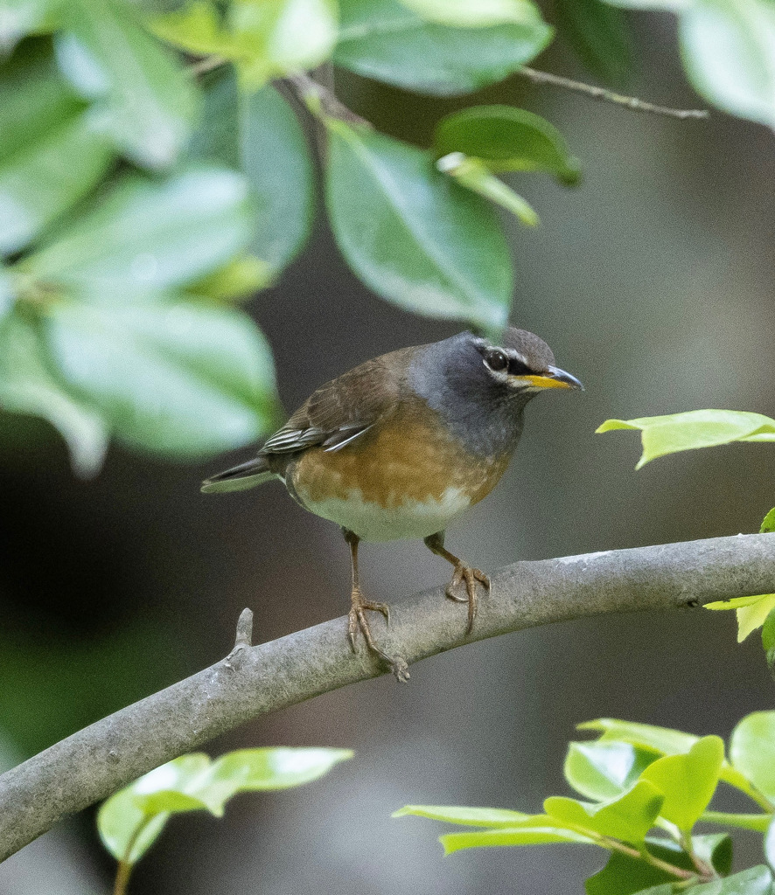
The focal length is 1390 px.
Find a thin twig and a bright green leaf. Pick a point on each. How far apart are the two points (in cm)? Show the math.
Thin twig: pixel (608, 96), depth ≈ 58.1 cm
Bright green leaf: pixel (169, 372), depth ≈ 49.8 cm
Offset across the image ≈ 20.9 cm
Depth offset = 58.1 − 49.8 = 8.3 cm
Distance = √(offset across the image² + depth offset²) = √(20.9² + 8.3²) = 22.5 cm
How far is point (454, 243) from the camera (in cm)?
55.8
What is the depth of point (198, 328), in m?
0.50
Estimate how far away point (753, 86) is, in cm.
52.1
